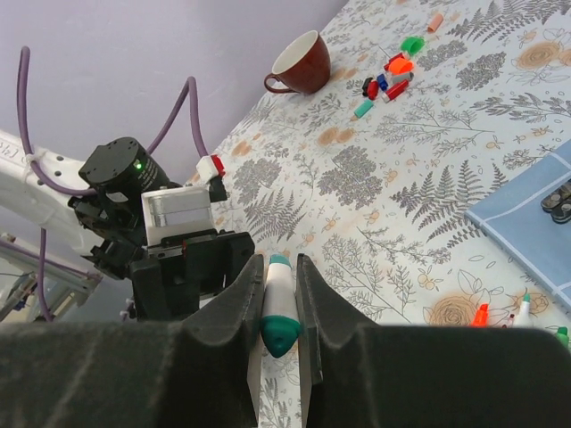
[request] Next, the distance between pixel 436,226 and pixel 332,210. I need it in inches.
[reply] 5.8 in
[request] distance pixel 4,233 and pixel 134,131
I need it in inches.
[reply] 15.2 in
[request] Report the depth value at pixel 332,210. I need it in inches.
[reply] 18.2 in
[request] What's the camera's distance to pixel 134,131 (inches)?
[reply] 32.8 in
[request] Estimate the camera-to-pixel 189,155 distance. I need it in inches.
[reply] 35.6 in
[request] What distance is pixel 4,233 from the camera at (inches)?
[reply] 32.1 in
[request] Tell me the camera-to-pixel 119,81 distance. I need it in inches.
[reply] 30.7 in
